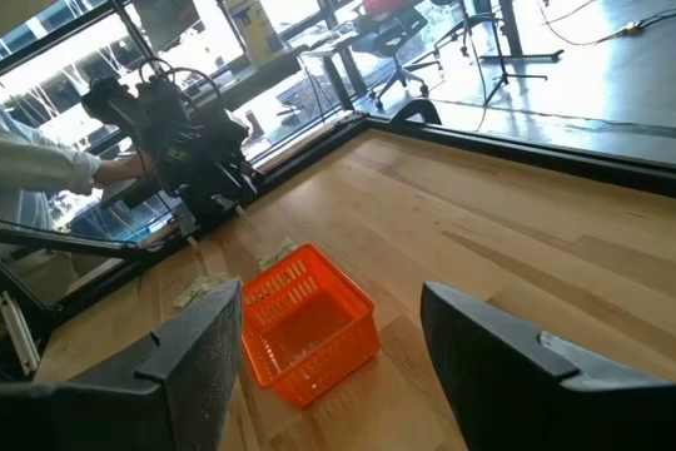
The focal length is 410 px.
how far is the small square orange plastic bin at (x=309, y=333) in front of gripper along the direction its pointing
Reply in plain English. The forward distance from the fingertips along the approach axis to the small square orange plastic bin at (x=309, y=333) is 25.9 cm.
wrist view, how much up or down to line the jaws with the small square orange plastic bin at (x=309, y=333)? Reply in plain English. In the gripper's own frame, the small square orange plastic bin at (x=309, y=333)'s up/down displacement from the approach line is 19.4 cm down.
